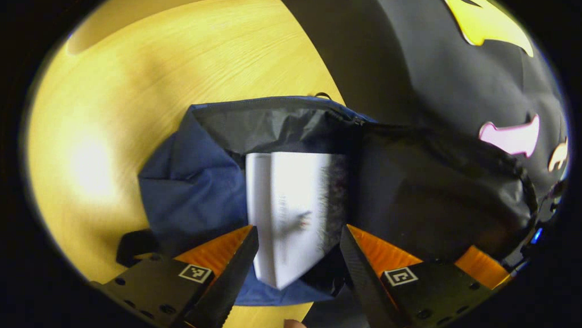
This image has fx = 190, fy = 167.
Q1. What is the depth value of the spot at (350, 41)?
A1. around 26.1 centimetres

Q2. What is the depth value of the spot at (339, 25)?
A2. around 23.7 centimetres

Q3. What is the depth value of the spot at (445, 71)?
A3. around 20.0 centimetres

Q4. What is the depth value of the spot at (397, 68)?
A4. around 26.0 centimetres

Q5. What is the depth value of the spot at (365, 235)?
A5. around 11.7 centimetres

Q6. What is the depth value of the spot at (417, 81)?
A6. around 25.9 centimetres

